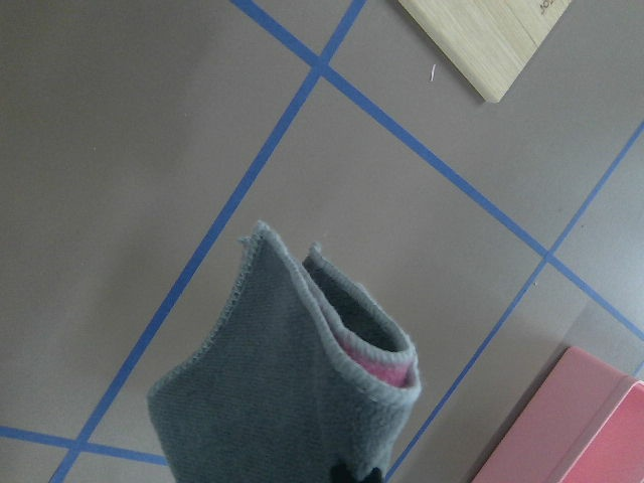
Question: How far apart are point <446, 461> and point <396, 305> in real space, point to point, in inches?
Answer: 11.9 in

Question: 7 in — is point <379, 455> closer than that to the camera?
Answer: Yes

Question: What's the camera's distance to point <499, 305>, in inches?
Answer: 23.0 in

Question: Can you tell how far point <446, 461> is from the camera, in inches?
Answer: 26.2 in

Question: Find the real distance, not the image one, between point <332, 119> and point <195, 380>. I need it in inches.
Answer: 10.2 in

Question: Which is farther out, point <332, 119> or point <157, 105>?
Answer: Point <332, 119>

